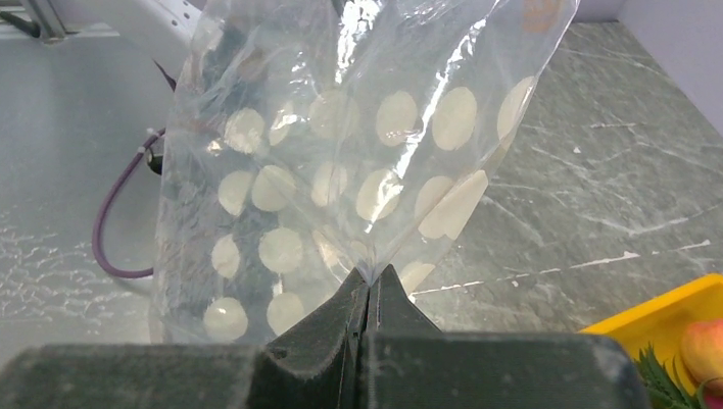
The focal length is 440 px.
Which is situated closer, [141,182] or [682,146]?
[141,182]

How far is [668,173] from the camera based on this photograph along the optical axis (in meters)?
0.614

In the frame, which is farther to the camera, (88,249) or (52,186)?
(52,186)

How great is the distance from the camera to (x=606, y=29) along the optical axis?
2.748 feet

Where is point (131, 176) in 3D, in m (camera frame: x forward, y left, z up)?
(0.548, 0.274, 0.032)

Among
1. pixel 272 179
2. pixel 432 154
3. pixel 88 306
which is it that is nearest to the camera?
pixel 432 154

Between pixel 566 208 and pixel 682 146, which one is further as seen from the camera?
pixel 682 146

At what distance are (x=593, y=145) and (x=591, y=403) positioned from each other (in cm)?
70.1

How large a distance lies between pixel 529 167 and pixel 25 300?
1.968ft

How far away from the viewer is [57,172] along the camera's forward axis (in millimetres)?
546

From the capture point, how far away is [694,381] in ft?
1.407

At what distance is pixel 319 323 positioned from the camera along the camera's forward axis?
91 mm

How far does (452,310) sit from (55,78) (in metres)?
0.622

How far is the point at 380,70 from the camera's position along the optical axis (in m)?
0.160

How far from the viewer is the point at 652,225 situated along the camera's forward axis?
1.821ft

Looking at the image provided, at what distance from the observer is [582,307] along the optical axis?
47.9cm

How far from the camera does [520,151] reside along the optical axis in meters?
0.621

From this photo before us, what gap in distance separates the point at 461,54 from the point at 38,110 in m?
0.647

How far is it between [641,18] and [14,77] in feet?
3.412

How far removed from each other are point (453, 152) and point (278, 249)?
7.9cm

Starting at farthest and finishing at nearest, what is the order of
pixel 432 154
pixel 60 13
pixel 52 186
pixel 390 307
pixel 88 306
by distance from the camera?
pixel 60 13 > pixel 52 186 > pixel 88 306 > pixel 432 154 > pixel 390 307

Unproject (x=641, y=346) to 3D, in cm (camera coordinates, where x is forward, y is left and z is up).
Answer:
(44.6, -30.0, -15.2)

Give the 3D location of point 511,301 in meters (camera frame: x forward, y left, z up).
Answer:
(0.479, -0.167, -0.108)
